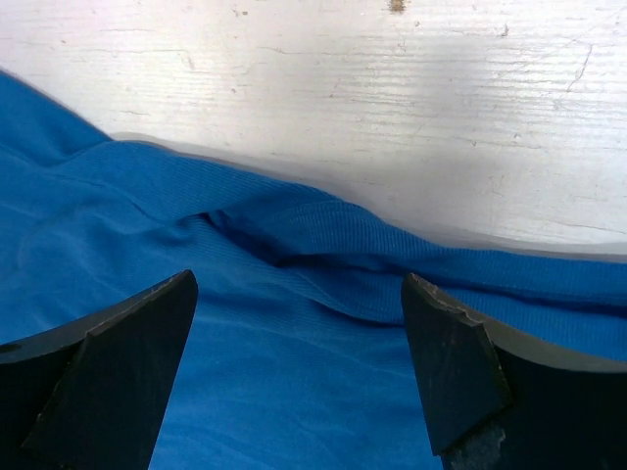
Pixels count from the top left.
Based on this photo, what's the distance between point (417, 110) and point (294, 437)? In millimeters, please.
214mm.

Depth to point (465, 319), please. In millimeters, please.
97mm.

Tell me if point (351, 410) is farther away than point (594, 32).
Yep.

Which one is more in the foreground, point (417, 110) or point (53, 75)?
Point (417, 110).

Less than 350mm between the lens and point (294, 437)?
Yep.

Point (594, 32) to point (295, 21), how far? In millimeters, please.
118mm.

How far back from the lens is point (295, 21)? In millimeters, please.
171mm.

